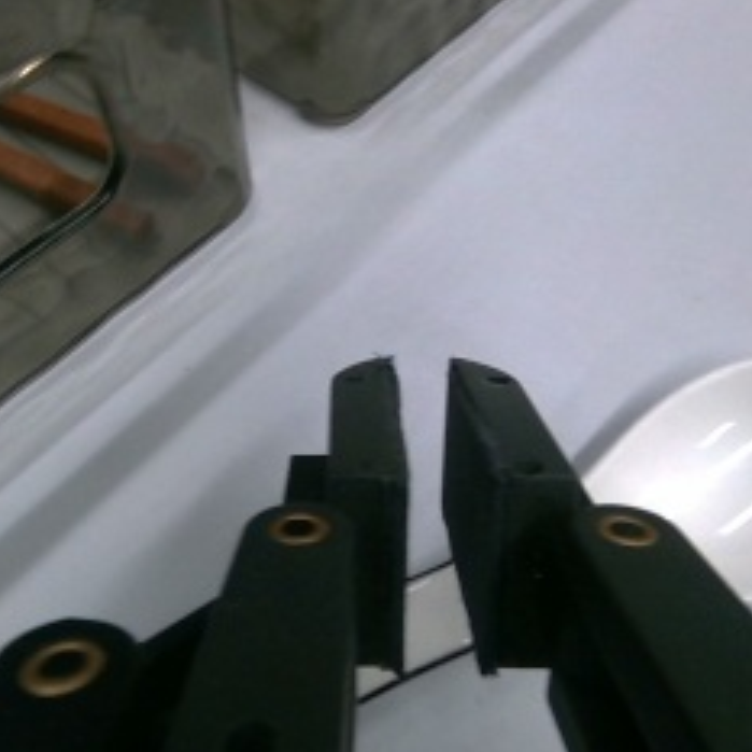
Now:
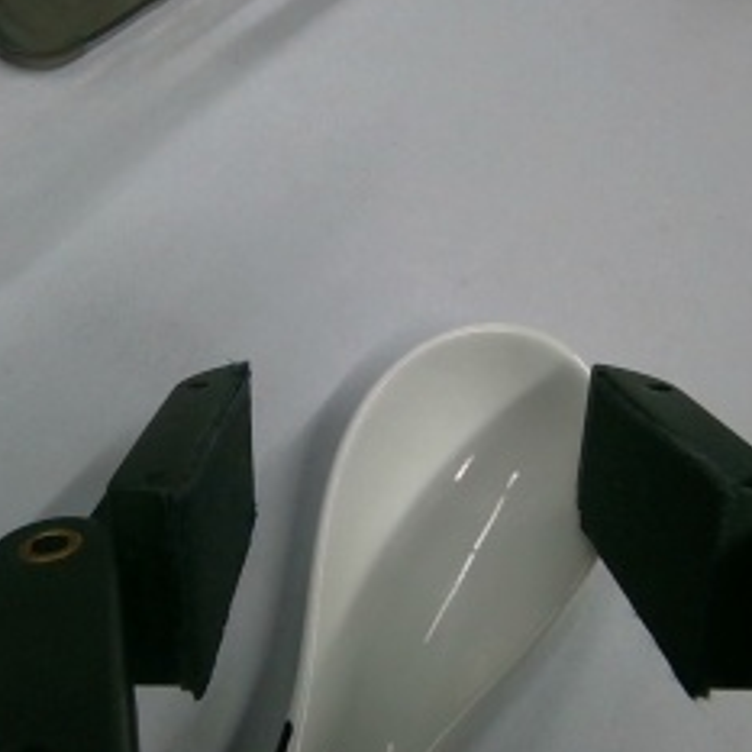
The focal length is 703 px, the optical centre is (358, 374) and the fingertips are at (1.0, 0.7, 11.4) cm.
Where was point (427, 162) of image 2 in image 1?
[658, 194]
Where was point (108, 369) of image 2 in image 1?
[408, 364]
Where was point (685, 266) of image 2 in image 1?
out of view
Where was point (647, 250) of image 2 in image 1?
out of view
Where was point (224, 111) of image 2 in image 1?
[481, 154]
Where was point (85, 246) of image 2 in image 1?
[382, 268]
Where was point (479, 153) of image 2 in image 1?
[705, 184]
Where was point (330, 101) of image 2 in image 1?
[569, 143]
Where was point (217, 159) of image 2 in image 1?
[479, 195]
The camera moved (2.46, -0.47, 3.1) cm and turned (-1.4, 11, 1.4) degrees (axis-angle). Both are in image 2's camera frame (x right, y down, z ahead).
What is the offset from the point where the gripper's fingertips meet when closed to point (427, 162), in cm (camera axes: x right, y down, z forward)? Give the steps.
Same point in image 1: (658, 194)
Lens distortion: small
With the camera's turn undone = (658, 194) rotated by (1.4, -11, -1.4) degrees = (506, 181)
Parallax in x = 506 - 427 = 79 px
Pixels from centre = 506 - 358 = 148 px
Depth = (focal length · move right - pixels from centre · move ahead) / parallax = (703 · 2.46 - 148 · 3.1) / 79 = (1729.38 - 458.8) / 79 = 1270.58 / 79 = 16.1 cm
Right of the camera = (x - centre x) · depth / focal length = (427 - 358) · 16.1 / 703 = 1.6 cm
Down from the camera = (y - centre y) · depth / focal length = (162 - 374) · 16.1 / 703 = -4.9 cm
Offset = (right, down, depth) - fingertips = (1.6, -4.9, 16.1) - (1.0, 0.7, 11.4) = (0.6, -5.6, 4.7) cm
Between the fingers? no
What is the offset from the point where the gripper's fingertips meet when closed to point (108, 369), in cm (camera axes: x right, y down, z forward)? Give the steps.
Same point in image 1: (408, 364)
Lens distortion: small
With the camera's turn undone = (408, 364) rotated by (1.4, -11, -1.4) degrees = (272, 347)
Parallax in x = 272 - 108 = 164 px
Pixels from centre = 272 - 358 = -86 px
Depth = (focal length · move right - pixels from centre · move ahead) / parallax = (703 · 2.46 - (-86) · 3.1) / 164 = (1729.38 - (-266.6)) / 164 = 1995.98 / 164 = 12.2 cm
Right of the camera = (x - centre x) · depth / focal length = (108 - 358) · 12.2 / 703 = -4.3 cm
Down from the camera = (y - centre y) · depth / focal length = (369 - 374) · 12.2 / 703 = -0.1 cm
Offset = (right, down, depth) - fingertips = (-4.3, -0.1, 12.2) - (1.0, 0.7, 11.4) = (-5.3, -0.8, 0.8) cm
Between the fingers? no
